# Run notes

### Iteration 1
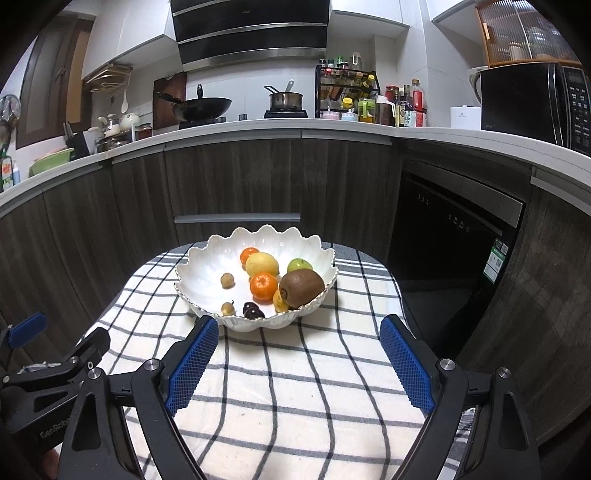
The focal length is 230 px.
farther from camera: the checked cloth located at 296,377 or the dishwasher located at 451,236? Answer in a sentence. Comparing the checked cloth located at 296,377 with the dishwasher located at 451,236, the object at greater depth is the dishwasher.
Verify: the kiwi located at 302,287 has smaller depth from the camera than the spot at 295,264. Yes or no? Yes.
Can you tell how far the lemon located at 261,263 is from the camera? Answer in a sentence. The image puts the lemon located at 261,263 at a depth of 40.5 cm.
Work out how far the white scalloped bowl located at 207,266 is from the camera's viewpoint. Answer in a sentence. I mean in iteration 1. The white scalloped bowl located at 207,266 sits 43.7 cm from the camera.

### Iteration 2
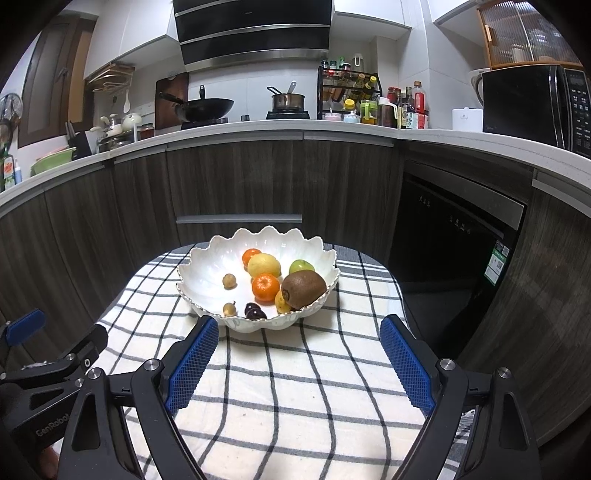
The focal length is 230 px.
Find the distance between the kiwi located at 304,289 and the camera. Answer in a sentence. The depth at the kiwi located at 304,289 is 30.2 cm.
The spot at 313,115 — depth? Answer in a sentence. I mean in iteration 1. The image puts the spot at 313,115 at a depth of 121.1 cm.
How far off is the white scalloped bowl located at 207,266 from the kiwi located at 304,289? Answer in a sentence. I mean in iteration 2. The white scalloped bowl located at 207,266 lies at a distance from the kiwi located at 304,289 of about 23.6 cm.
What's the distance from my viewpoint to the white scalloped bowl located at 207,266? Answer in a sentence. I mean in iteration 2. The range from the camera to the white scalloped bowl located at 207,266 is 43.7 cm.
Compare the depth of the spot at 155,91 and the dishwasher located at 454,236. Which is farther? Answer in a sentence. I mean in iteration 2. Between the spot at 155,91 and the dishwasher located at 454,236, the one lying at greater depth is the spot at 155,91.
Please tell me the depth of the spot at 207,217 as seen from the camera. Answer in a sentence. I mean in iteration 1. The distance from the camera to the spot at 207,217 is 94.7 cm.
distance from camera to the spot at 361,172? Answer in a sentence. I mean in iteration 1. Measured from the camera, the spot at 361,172 is 84.6 cm away.
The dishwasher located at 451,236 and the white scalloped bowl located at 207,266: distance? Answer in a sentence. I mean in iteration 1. Measured point to point, the dishwasher located at 451,236 and the white scalloped bowl located at 207,266 are 59.9 cm apart.
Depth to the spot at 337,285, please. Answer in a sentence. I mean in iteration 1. Seen from the camera, the spot at 337,285 lies at a depth of 43.8 cm.
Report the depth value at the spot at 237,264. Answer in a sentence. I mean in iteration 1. In camera coordinates, the spot at 237,264 has a depth of 47.6 cm.
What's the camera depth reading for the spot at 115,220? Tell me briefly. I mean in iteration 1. The depth at the spot at 115,220 is 91.5 cm.
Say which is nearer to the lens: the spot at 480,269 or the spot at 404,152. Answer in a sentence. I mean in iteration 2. The spot at 480,269 and the spot at 404,152 differ in depth, and the closer of them is the spot at 480,269.
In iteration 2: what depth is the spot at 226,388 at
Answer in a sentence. Looking through the camera, the spot at 226,388 is about 24.2 cm away.
